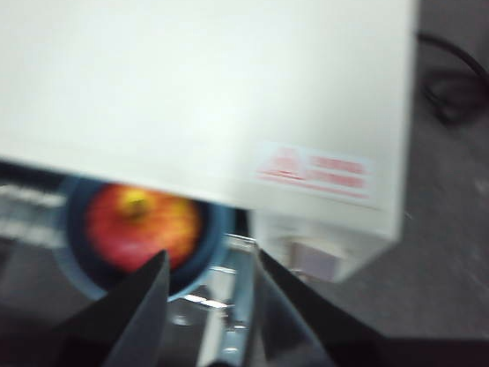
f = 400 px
(1) How far must I translate sideways so my jaws align with the blue bowl located at 94,276?
Solution: Left 76 mm.
(2) Estimate the vertical offset, in the tool frame, from the end-effector axis to the blue bowl located at 94,276.
Solution: Down 76 mm.
(3) What is the projected distance from the fingertips to the blue bowl located at 94,276 along the approach direction?
Solution: About 102 mm.
